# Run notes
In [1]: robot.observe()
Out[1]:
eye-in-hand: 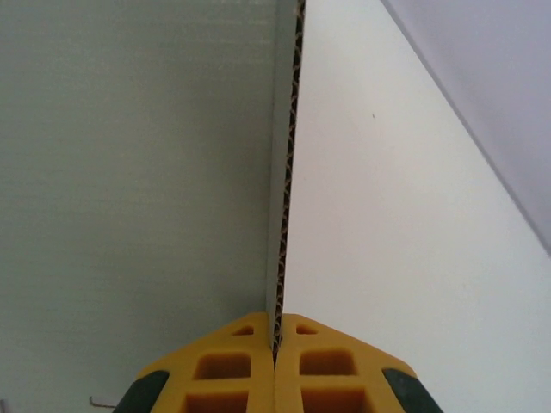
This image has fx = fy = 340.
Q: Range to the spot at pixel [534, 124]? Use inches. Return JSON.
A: {"estimate_in": 14.7}
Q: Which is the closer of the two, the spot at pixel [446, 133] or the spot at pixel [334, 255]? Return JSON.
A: {"estimate": "spot at pixel [334, 255]"}
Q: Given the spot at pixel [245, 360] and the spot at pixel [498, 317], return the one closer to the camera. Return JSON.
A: {"estimate": "spot at pixel [245, 360]"}
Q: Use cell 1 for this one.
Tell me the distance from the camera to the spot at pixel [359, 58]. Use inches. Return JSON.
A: {"estimate_in": 12.2}
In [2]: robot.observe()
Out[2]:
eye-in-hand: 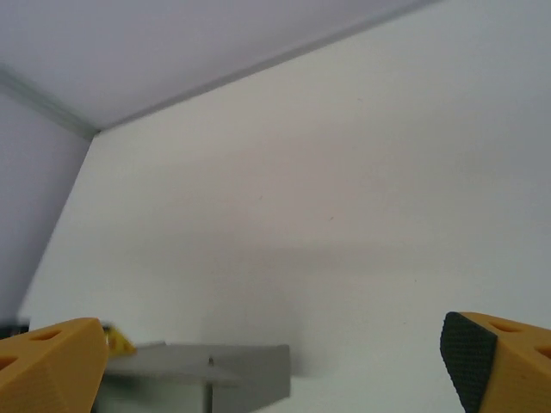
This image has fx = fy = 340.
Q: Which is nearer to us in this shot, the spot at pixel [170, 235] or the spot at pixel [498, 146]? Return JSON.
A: {"estimate": "spot at pixel [498, 146]"}
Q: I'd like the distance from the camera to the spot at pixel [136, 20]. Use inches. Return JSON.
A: {"estimate_in": 20.6}
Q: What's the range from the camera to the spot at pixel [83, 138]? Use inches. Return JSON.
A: {"estimate_in": 31.6}
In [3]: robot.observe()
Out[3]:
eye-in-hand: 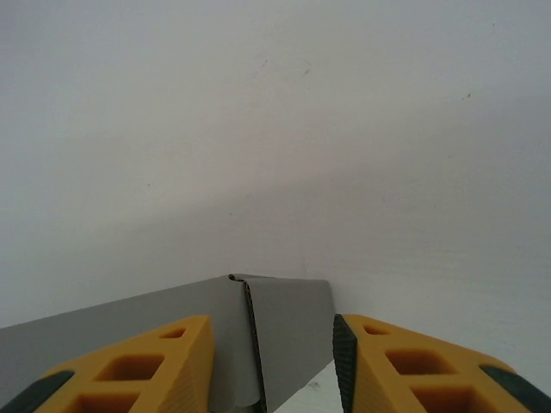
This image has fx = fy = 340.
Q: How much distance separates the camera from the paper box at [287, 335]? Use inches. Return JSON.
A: {"estimate_in": 5.0}
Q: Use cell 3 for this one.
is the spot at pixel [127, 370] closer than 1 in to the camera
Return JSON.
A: {"estimate": false}
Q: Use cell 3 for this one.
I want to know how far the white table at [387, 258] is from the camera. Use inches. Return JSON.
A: {"estimate_in": 7.4}
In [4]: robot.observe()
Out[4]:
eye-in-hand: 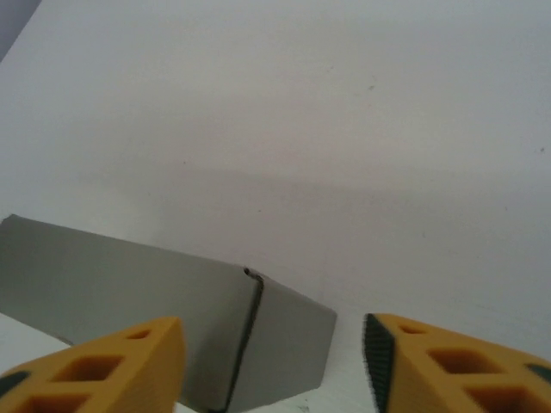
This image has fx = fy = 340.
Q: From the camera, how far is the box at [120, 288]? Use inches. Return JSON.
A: {"estimate_in": 5.0}
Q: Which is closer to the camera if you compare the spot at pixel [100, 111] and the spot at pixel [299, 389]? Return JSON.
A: {"estimate": "spot at pixel [299, 389]"}
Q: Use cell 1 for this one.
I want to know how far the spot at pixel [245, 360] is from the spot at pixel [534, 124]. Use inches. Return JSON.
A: {"estimate_in": 17.4}
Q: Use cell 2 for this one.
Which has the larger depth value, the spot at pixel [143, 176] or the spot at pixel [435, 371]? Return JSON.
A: {"estimate": "spot at pixel [143, 176]"}
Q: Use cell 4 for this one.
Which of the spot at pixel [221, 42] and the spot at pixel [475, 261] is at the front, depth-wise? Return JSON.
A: {"estimate": "spot at pixel [475, 261]"}
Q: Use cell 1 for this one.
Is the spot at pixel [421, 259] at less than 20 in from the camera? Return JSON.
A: {"estimate": true}
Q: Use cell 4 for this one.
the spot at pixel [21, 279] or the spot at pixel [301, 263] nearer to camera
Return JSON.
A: {"estimate": "spot at pixel [21, 279]"}
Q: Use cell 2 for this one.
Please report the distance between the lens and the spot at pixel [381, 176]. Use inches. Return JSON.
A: {"estimate_in": 13.5}
